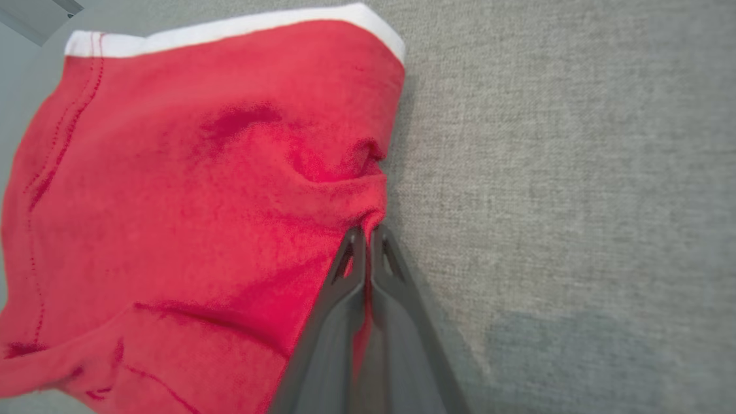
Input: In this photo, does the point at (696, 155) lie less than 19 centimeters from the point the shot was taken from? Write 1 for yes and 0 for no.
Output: 1
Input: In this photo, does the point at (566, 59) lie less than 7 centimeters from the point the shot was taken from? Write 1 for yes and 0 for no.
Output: 0
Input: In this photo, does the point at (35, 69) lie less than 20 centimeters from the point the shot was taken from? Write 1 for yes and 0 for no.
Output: 0
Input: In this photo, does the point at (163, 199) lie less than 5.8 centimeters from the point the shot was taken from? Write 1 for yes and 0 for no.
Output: 0
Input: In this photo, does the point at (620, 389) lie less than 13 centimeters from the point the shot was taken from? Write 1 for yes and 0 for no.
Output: 1
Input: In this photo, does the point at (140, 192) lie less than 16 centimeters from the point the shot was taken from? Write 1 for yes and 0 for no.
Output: 1
